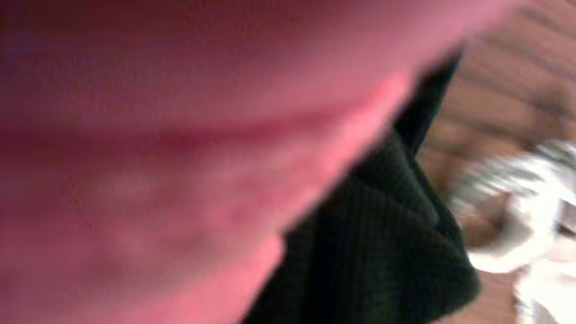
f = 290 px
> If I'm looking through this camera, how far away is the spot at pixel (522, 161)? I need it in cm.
The spot at pixel (522, 161) sits about 9 cm away.
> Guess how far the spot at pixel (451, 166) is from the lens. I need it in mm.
90 mm from the camera.
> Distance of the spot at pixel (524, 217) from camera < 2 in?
no
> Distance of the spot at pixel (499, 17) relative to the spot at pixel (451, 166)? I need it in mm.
It's about 43 mm.
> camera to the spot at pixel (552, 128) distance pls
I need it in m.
Somewhere near 0.09 m.
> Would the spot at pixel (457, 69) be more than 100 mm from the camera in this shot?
no
